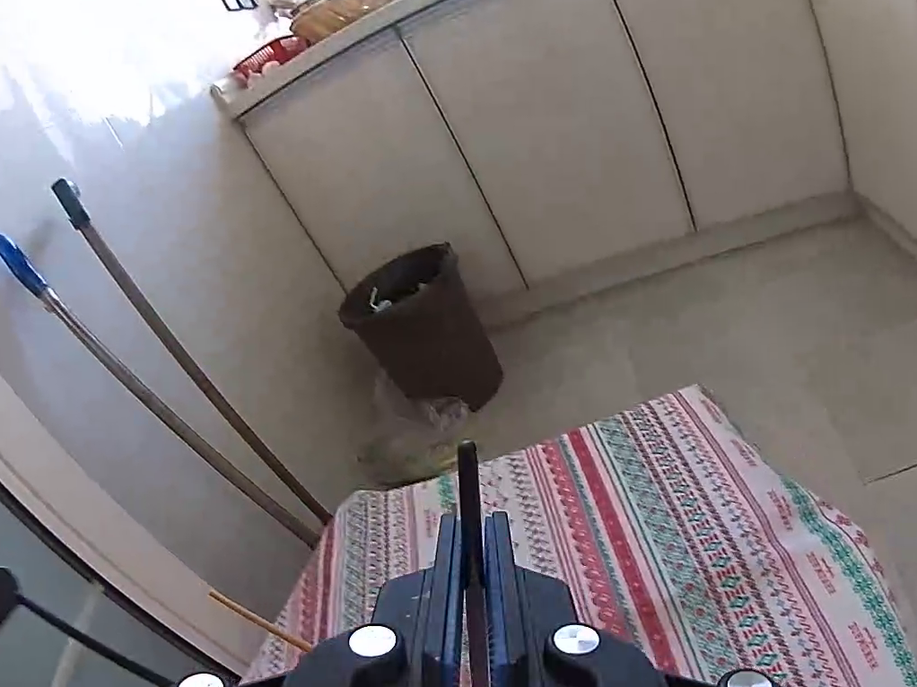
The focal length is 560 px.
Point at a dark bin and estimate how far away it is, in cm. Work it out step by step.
Location: (431, 345)
Opposite edges: (376, 358), (477, 317)
Size in the image = sqrt((477 - 376)^2 + (358 - 317)^2) = 109 px
Actual size ≈ 20.6 cm
Distance = focal length * actual size / size in the image = 560 * 20.6 / 109 = 105.8 cm
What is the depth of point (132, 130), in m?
0.712
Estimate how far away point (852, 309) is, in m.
0.833
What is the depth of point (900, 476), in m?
0.581
